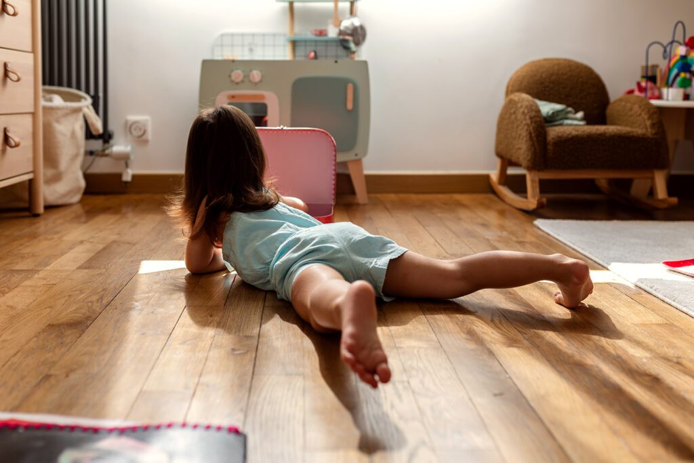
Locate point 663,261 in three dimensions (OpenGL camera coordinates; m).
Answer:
(0.82, -0.08, -1.93)

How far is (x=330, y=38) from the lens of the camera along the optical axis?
3.07 meters

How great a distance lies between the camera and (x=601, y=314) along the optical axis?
1.47 meters

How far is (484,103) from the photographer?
331cm

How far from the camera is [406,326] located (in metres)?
1.37

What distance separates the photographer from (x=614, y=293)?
64.4 inches

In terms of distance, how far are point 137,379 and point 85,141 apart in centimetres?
225

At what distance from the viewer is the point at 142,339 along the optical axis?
1.28m

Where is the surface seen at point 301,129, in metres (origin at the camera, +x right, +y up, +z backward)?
(-0.13, 0.30, -2.18)

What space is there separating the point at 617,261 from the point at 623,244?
0.24m

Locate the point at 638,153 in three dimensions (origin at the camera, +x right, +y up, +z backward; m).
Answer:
(1.06, 0.28, -2.69)

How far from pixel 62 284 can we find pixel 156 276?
206 millimetres

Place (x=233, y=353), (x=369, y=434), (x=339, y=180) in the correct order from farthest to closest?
(x=339, y=180) → (x=233, y=353) → (x=369, y=434)

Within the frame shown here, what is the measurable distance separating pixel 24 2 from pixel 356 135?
1280mm

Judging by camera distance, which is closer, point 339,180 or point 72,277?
point 72,277

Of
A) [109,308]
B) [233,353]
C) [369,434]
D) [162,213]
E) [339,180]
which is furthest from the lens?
[339,180]

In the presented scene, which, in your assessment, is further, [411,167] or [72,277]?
[411,167]

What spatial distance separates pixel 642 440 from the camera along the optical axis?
924 millimetres

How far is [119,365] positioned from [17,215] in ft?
5.23

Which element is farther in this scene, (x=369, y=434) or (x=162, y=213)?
(x=162, y=213)

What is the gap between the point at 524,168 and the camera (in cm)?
274

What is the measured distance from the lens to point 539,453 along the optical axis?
884 millimetres

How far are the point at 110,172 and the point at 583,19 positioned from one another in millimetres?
2183
